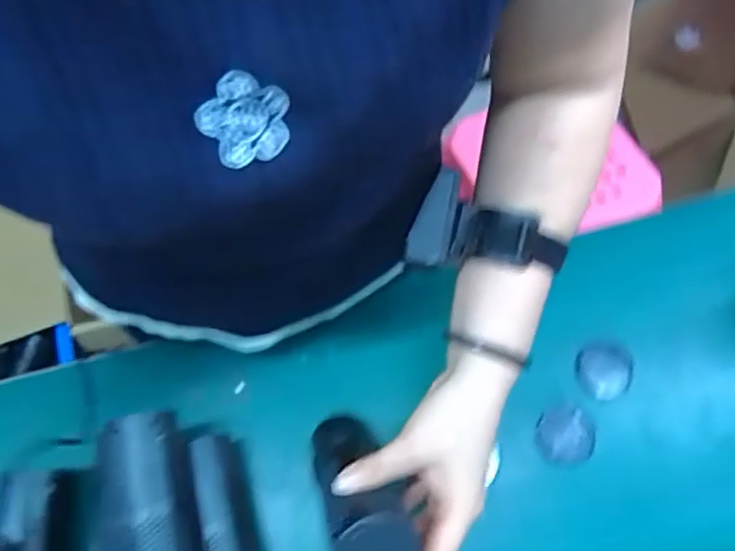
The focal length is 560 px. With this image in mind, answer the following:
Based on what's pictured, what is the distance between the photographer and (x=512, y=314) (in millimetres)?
354

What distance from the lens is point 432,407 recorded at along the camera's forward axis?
1.178ft

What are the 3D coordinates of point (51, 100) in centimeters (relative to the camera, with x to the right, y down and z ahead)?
(-11.3, -6.3, 20.2)

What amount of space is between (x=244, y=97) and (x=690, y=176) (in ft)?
3.960

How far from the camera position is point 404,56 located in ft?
0.716

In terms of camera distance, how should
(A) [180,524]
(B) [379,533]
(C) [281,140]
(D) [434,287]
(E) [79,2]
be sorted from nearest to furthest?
1. (E) [79,2]
2. (C) [281,140]
3. (B) [379,533]
4. (A) [180,524]
5. (D) [434,287]

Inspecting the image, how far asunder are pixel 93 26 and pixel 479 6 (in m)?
0.139

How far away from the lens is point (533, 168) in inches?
13.79

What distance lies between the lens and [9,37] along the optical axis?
7.34 inches

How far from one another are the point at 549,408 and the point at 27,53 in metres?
0.470

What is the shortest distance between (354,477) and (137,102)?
9.94 inches

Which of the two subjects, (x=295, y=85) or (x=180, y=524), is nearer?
(x=295, y=85)

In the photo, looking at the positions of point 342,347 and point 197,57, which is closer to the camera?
point 197,57

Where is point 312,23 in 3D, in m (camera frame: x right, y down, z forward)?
(-0.020, -0.092, 0.206)

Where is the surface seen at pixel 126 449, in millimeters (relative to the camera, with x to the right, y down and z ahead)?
(-177, 129, 415)

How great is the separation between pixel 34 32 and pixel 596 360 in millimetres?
504

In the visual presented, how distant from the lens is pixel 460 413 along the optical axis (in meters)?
0.348

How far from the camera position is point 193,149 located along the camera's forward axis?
22.9cm

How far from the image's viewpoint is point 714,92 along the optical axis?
111.2 centimetres

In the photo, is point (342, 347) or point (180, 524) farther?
point (342, 347)

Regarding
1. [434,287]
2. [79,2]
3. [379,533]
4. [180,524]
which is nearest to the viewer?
[79,2]

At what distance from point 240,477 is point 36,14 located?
394mm

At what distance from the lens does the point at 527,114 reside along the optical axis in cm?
35.5
